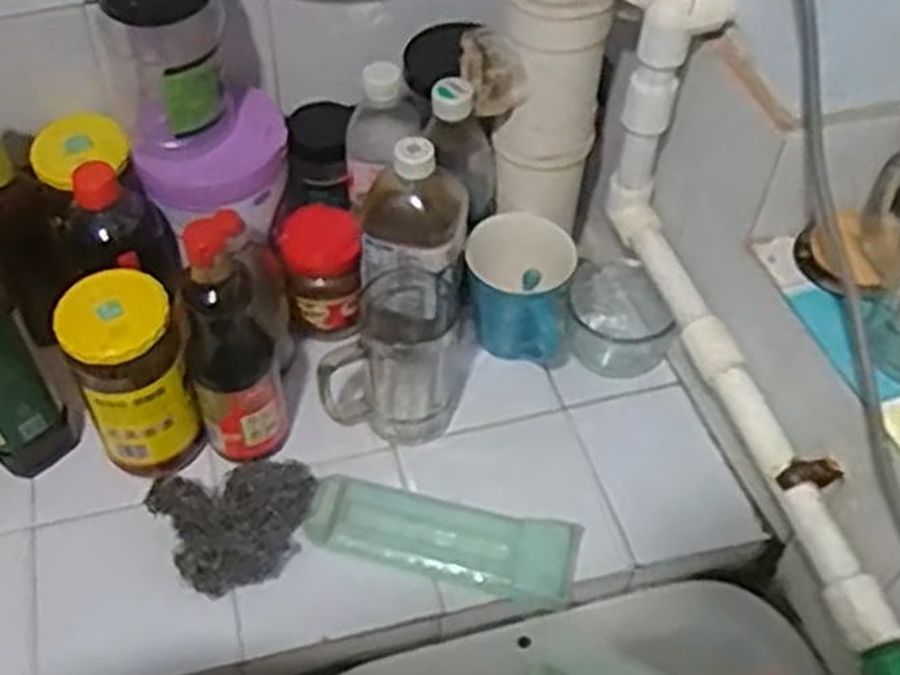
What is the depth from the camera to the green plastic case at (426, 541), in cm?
77.3
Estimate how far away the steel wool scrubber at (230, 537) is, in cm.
77.4
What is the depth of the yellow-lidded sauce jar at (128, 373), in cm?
78.1
